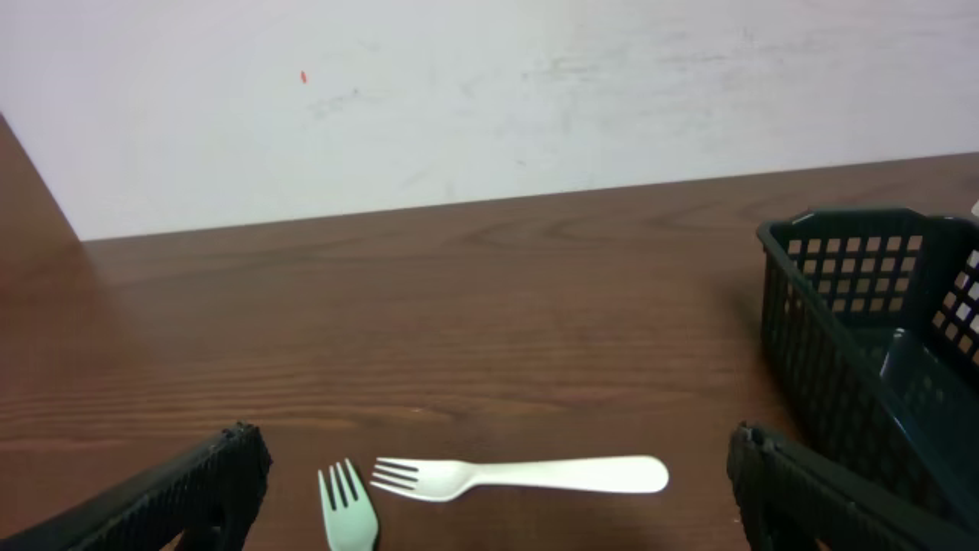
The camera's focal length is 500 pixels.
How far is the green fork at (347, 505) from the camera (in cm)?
27.5
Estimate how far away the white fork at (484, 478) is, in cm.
27.9
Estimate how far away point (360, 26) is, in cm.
49.2
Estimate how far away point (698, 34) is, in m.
0.51
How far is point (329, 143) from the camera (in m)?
0.56
